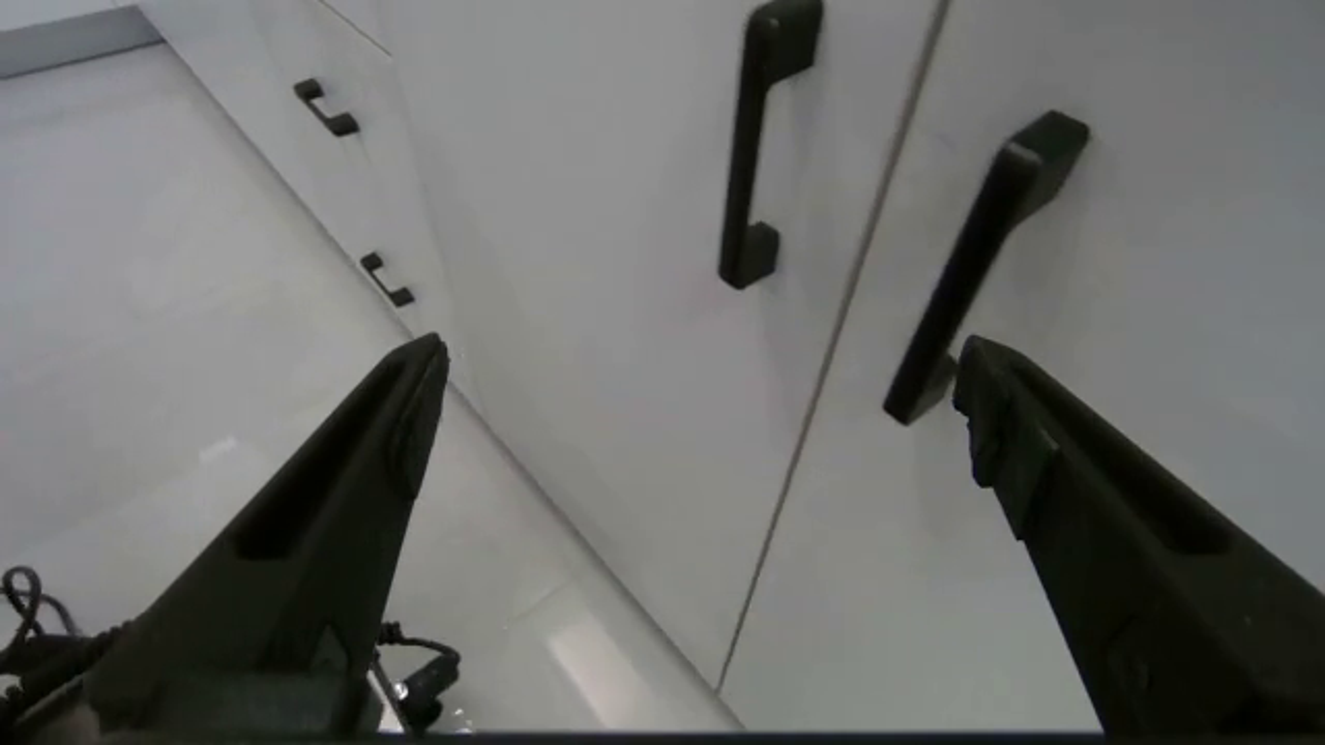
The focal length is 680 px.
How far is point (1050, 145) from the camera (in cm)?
14.7
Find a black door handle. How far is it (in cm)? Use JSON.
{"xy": [1038, 156], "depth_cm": 14.5}
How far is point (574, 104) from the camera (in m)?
0.32
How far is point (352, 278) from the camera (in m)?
1.03
